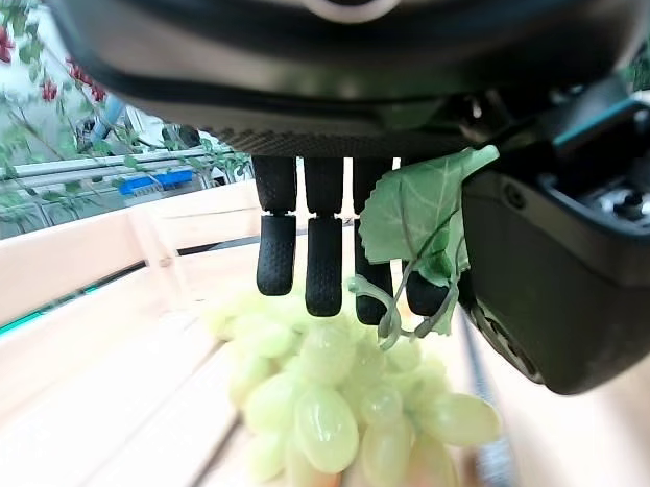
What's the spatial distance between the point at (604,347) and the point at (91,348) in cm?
around 35.3 cm
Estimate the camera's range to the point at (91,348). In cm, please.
around 28.7 cm
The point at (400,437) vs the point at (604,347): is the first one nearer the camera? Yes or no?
no
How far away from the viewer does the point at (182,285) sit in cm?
around 36.6 cm
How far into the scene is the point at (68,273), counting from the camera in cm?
around 29.5 cm
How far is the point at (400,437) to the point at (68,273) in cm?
around 31.5 cm
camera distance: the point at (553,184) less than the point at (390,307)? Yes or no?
yes
